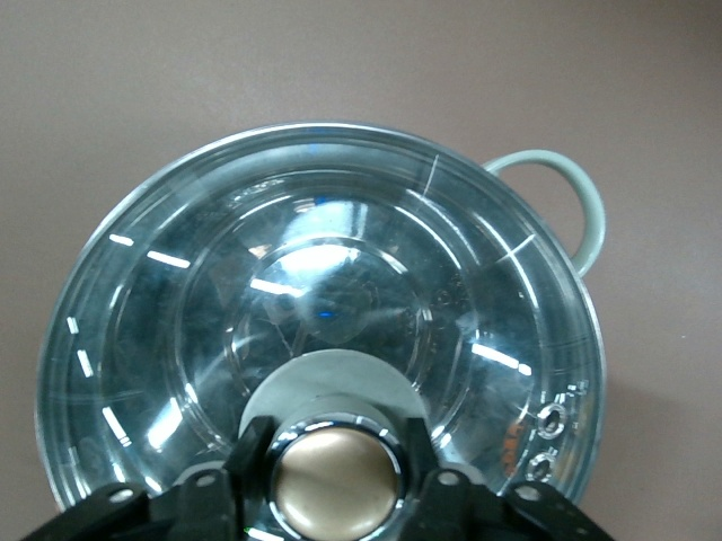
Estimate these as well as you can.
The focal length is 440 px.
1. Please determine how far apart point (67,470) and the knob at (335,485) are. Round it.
Measured in 3D, the distance from point (67,470) to the knob at (335,485) is 0.13 m.
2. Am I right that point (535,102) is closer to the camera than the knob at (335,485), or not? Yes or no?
No
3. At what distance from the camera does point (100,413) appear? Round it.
Point (100,413) appears at a camera distance of 0.19 m.
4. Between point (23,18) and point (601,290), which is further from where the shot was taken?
Between point (601,290) and point (23,18), the object deeper in the scene is point (601,290).
